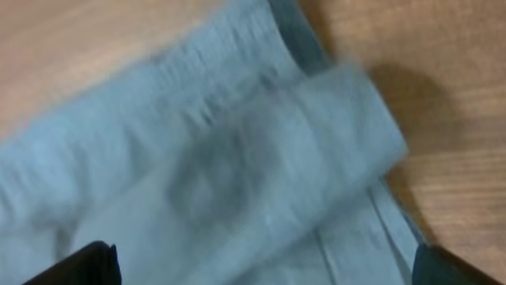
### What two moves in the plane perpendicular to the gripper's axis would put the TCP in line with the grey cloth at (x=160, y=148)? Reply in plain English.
The gripper should go 6.1 centimeters to the left and 4.3 centimeters down.

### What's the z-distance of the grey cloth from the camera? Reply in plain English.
The grey cloth sits about 23.1 centimeters away.

